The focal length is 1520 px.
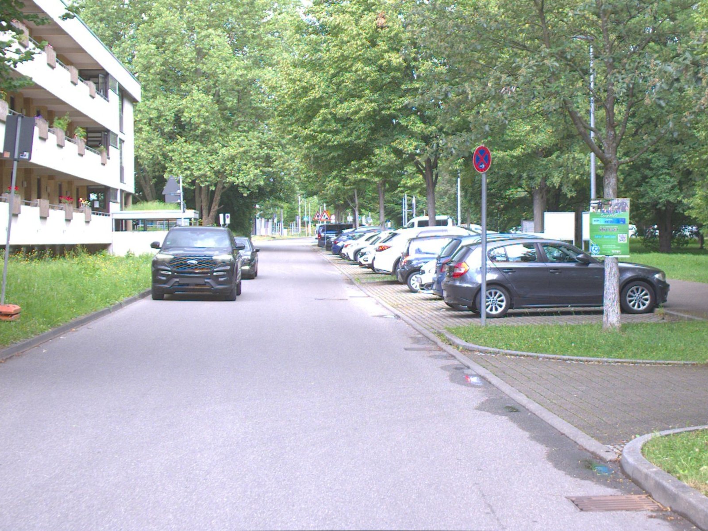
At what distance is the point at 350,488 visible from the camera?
953 centimetres

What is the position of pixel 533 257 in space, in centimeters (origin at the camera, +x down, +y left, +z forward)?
(-15, -335, 2831)

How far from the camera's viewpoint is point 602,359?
1891 cm

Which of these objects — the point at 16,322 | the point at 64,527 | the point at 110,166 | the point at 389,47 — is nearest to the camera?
the point at 64,527

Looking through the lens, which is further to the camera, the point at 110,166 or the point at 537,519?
the point at 110,166

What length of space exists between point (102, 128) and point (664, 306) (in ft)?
165

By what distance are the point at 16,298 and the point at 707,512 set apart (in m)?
15.3

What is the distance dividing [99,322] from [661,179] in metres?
55.6

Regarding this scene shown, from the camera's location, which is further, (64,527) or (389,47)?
(389,47)

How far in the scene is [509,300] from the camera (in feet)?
89.8

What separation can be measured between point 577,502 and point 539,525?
85 centimetres

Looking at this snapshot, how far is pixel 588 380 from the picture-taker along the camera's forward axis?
16.8 m

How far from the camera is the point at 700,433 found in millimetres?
11850

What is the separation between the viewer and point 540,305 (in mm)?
27375

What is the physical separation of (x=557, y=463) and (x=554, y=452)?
589mm

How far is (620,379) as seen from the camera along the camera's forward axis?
16713mm

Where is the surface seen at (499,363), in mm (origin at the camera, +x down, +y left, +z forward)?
(1206, -1798, 18701)

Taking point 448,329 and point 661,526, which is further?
point 448,329

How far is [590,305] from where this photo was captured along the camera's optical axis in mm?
27473

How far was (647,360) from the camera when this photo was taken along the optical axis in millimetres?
18827

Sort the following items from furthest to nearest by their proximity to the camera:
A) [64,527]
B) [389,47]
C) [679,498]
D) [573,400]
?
[389,47]
[573,400]
[679,498]
[64,527]

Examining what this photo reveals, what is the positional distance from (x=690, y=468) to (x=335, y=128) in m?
37.0

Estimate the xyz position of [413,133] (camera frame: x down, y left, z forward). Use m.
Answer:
(-3.98, -1.79, 45.88)
